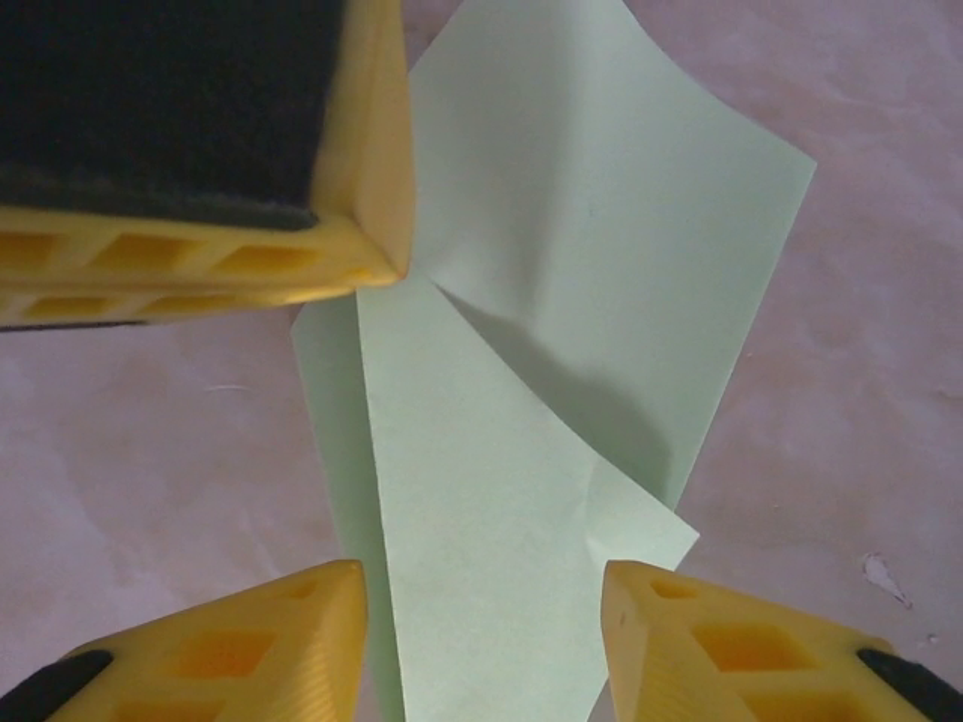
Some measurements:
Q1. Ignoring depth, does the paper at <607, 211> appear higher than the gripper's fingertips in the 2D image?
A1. yes

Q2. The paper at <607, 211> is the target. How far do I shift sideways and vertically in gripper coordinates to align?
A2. 3.2 cm to the right, 4.3 cm up

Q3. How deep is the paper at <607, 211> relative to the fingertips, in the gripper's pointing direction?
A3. 8.4 cm

